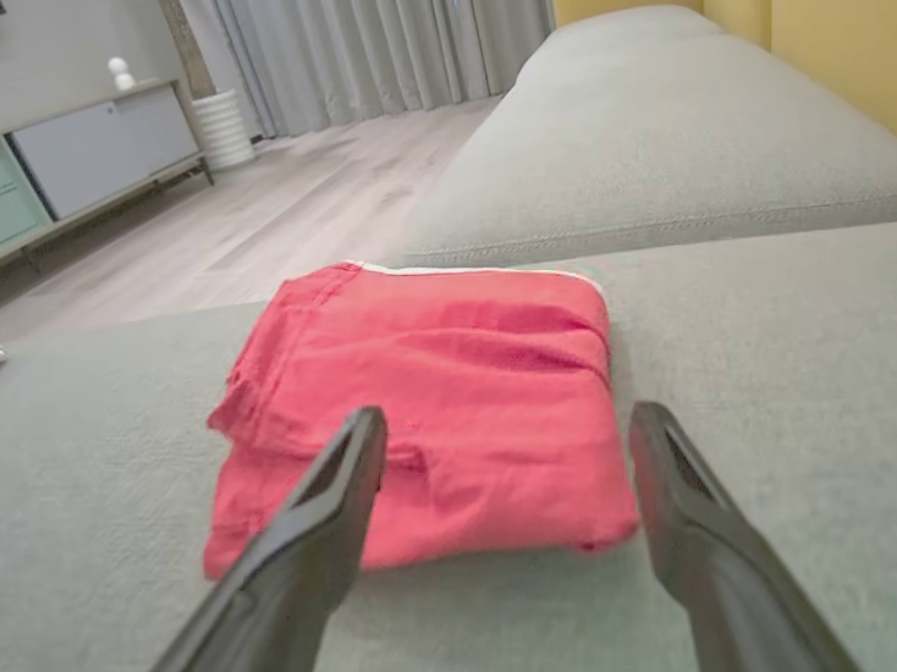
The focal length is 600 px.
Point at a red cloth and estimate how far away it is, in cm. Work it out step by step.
Pixel: (467, 348)
Edge pixels: (209, 425), (610, 399)
Span in pixels = sqrt((610 - 209)^2 + (425 - 399)^2) = 402 px
True span ≈ 15.5 cm
Depth = focal length * true span / span in pixels = 600 * 15.5 / 402 = 23.1 cm
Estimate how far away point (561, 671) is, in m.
0.170
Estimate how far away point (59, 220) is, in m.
2.127
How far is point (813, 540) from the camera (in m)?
0.187
